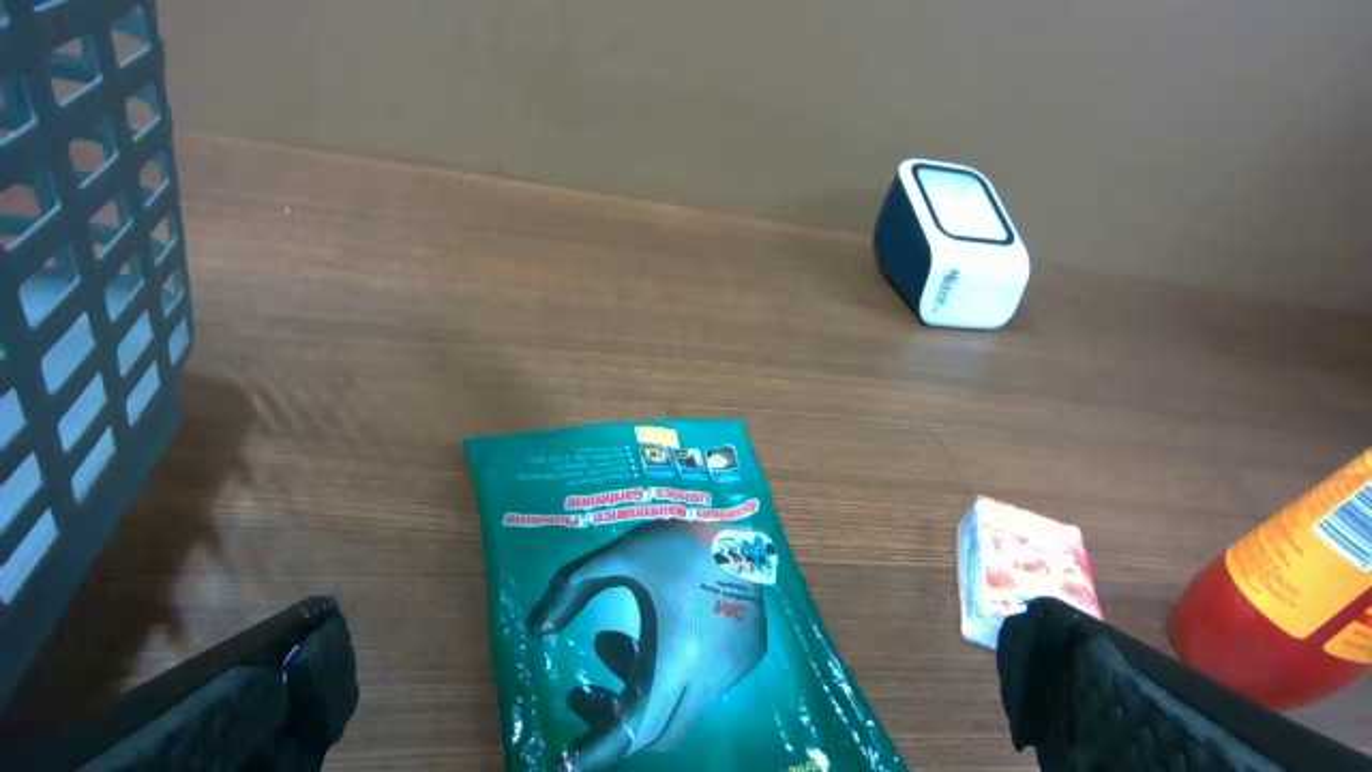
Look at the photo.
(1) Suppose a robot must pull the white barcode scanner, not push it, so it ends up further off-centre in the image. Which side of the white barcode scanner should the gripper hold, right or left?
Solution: Right.
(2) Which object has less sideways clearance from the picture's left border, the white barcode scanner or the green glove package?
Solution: The green glove package.
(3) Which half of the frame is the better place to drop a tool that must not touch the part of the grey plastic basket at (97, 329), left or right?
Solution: Right.
